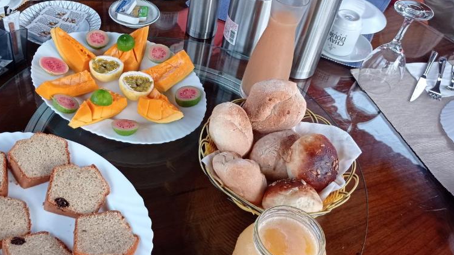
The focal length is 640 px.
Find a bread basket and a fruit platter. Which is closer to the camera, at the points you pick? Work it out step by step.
Bread basket: pixel (256, 210), depth ~ 84.3 cm
Fruit platter: pixel (119, 85), depth ~ 104.9 cm
Comparison: 84.3 < 104.9
Closer: bread basket
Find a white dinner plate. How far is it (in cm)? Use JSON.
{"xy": [43, 219], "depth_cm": 87.4}
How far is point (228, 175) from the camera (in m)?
0.85
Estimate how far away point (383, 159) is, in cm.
103.2
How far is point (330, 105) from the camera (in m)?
1.12
